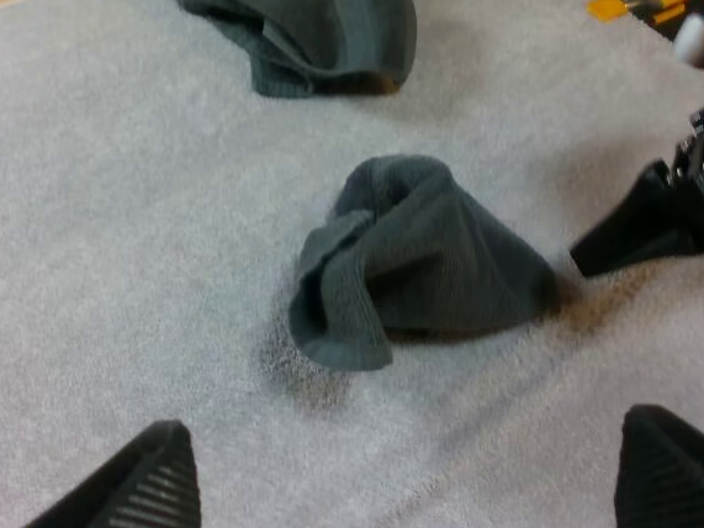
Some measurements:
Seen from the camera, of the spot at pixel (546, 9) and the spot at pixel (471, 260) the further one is the spot at pixel (546, 9).
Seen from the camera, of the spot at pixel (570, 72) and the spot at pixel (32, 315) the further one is the spot at pixel (570, 72).
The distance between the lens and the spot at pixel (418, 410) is 0.45 m.
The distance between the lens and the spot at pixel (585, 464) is 0.44 m.
